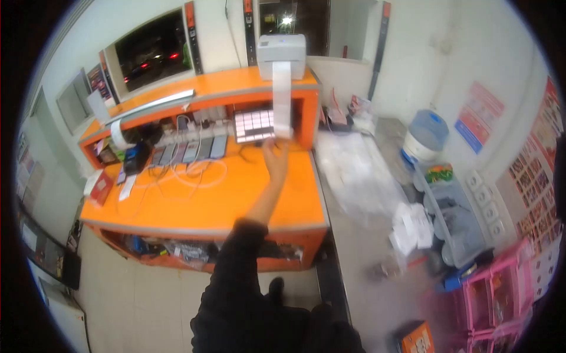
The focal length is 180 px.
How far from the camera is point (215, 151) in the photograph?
815 mm

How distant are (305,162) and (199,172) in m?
0.470

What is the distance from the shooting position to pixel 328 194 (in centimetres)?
67.9

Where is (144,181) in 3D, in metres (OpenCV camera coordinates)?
(-0.745, 0.023, 0.678)

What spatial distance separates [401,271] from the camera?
0.404 metres

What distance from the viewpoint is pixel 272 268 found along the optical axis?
1.167 metres

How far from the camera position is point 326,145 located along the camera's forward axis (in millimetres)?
822

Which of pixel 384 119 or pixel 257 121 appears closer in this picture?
pixel 257 121

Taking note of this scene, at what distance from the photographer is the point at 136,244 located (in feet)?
3.531

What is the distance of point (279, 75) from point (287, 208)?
18.89 inches

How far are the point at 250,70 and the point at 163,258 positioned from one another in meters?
1.538

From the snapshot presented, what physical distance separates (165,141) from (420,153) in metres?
1.375

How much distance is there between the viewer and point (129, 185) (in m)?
0.663

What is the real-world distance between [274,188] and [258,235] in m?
0.128

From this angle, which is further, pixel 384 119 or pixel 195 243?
pixel 195 243

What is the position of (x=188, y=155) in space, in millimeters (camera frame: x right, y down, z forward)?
(-520, -109, 786)

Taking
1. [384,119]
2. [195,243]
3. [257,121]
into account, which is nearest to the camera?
[257,121]

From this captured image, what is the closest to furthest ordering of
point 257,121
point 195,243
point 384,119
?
point 257,121 < point 384,119 < point 195,243

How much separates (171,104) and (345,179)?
0.779m

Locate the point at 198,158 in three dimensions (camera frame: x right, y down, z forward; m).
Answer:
(-0.452, -0.091, 0.775)

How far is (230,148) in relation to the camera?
2.713ft

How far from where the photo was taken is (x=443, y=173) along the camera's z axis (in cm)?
61.7
